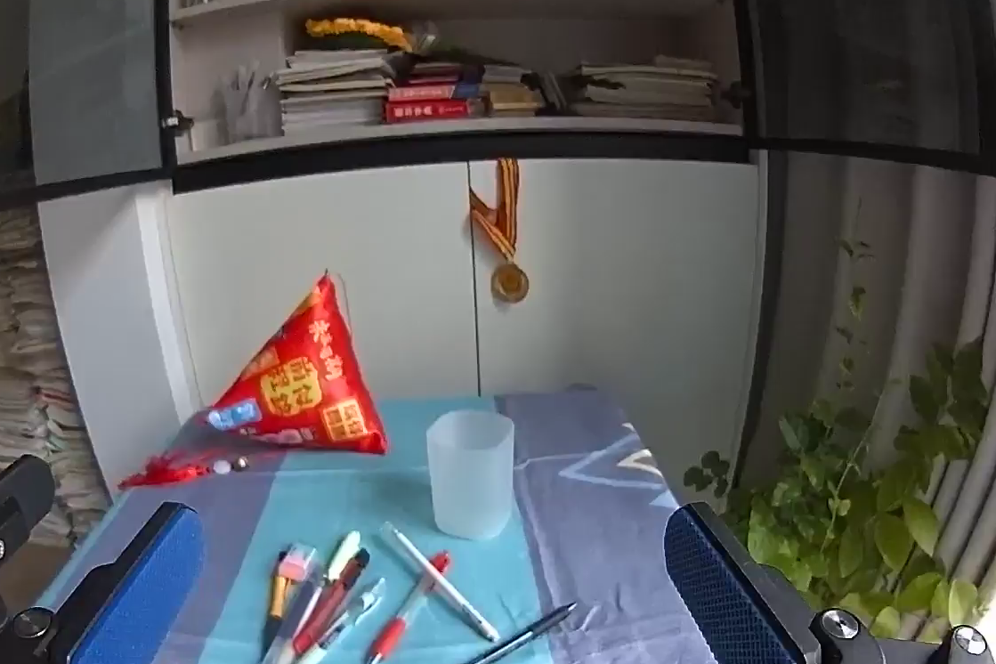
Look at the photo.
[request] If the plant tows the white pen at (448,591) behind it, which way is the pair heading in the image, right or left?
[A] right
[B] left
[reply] A
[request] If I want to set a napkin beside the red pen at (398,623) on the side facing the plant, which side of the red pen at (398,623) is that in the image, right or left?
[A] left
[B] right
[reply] B
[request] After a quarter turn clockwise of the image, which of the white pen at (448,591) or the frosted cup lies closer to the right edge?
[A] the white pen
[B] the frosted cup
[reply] B
